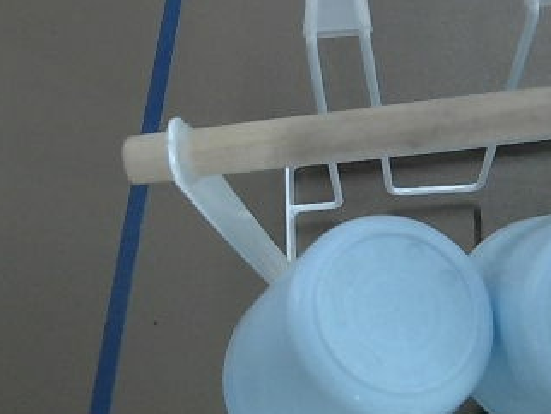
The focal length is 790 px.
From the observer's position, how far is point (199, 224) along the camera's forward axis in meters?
0.40

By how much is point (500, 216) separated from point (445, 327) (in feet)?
0.57

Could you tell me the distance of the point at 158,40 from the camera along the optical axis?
442 millimetres

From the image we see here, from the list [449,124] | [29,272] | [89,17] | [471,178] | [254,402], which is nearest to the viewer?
[449,124]

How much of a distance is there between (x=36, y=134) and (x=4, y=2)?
3.61 inches

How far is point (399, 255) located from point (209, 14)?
0.879 ft

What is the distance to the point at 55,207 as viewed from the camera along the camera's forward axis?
42.3cm

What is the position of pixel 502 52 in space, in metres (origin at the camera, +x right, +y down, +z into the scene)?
(0.115, -0.079, 0.391)

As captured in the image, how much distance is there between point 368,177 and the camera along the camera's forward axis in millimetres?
384

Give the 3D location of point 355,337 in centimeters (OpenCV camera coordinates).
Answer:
(2.0, 3.3, 20.1)

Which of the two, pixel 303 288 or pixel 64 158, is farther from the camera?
pixel 64 158

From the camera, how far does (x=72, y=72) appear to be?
448 mm

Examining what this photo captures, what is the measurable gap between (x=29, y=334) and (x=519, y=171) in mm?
251

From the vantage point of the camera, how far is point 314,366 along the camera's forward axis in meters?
0.20

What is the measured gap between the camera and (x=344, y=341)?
20.1cm

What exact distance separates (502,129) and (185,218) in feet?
0.76

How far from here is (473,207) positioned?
0.37 metres

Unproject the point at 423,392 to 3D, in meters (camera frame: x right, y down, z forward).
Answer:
(0.037, 0.046, 0.194)

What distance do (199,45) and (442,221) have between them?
0.17 metres

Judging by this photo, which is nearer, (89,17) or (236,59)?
(236,59)

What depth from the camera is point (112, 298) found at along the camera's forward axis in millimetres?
399

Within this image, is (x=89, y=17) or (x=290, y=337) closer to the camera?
(x=290, y=337)

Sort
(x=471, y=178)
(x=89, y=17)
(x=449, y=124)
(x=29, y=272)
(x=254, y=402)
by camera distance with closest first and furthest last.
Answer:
(x=449, y=124)
(x=254, y=402)
(x=471, y=178)
(x=29, y=272)
(x=89, y=17)
